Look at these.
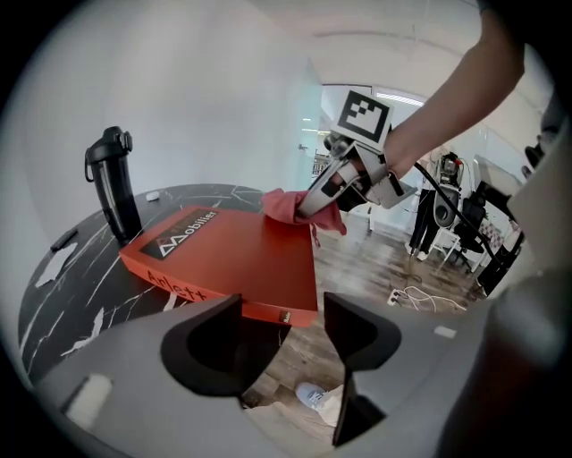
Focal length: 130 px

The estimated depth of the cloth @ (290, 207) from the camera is 20.4 cm.
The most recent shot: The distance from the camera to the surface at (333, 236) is 157.7 cm.
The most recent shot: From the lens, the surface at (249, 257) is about 14.2 cm away.
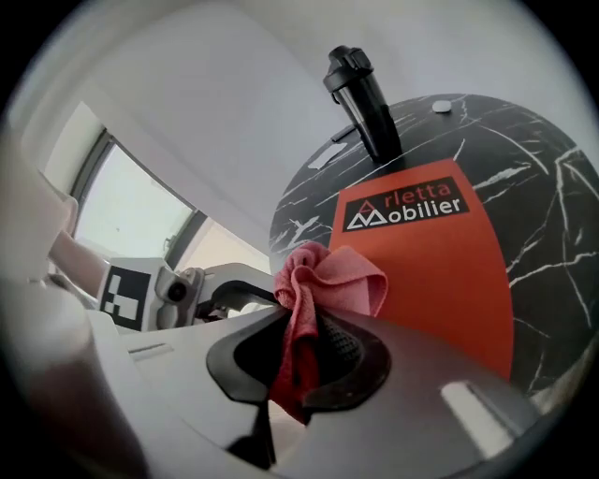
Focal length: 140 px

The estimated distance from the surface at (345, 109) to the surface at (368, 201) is 18.2 cm.
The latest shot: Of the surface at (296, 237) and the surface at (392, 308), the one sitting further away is the surface at (296, 237).
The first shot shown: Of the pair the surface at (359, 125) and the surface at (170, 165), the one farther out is the surface at (170, 165).
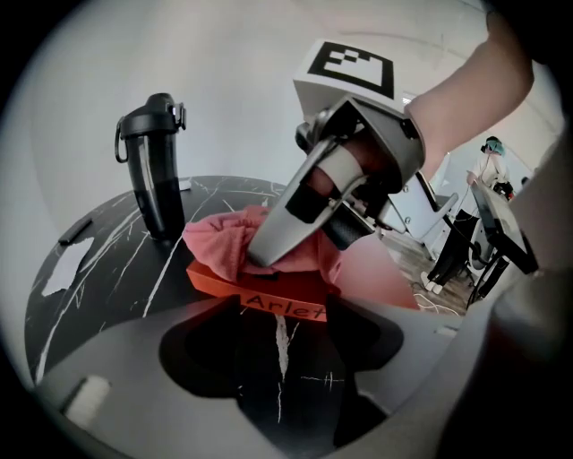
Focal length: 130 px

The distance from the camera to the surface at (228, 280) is 11.6 cm.
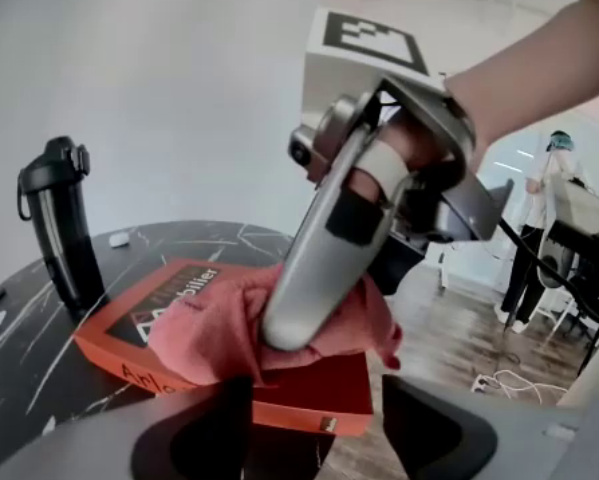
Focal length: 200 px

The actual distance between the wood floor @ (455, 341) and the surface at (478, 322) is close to 42.8 cm.
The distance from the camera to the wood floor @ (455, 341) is 98.1 cm.
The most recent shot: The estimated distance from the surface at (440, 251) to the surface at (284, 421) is 234.1 cm.
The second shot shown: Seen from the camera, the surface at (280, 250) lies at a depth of 30.3 cm.
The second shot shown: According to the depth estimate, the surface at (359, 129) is 21.5 cm from the camera.
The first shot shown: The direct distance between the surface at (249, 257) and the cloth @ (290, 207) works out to 10.1 cm.
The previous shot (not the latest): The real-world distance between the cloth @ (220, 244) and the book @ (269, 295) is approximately 6.2 cm.
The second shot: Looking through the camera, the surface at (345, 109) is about 19.5 cm away.
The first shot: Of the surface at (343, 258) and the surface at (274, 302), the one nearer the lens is the surface at (274, 302).
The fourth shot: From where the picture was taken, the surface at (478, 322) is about 114.1 cm away.
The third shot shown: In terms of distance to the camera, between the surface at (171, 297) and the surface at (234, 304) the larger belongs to the surface at (171, 297).
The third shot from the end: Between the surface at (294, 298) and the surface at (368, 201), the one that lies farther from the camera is the surface at (368, 201).
